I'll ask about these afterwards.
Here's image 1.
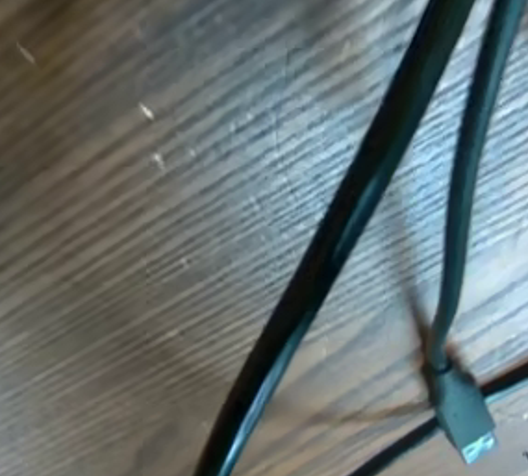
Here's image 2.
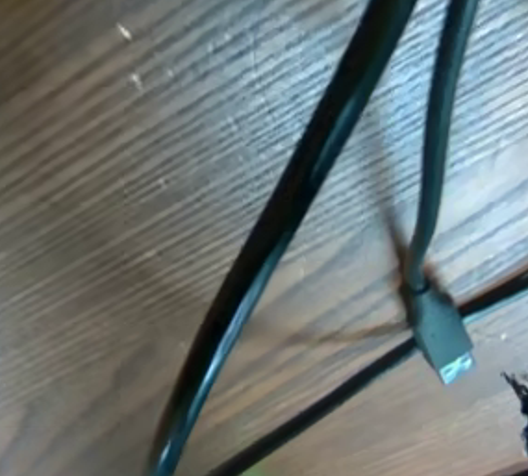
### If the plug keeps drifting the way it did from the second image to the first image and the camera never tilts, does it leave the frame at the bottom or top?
Bottom

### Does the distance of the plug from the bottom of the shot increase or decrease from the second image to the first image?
Decrease

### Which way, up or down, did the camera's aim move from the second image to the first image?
Up

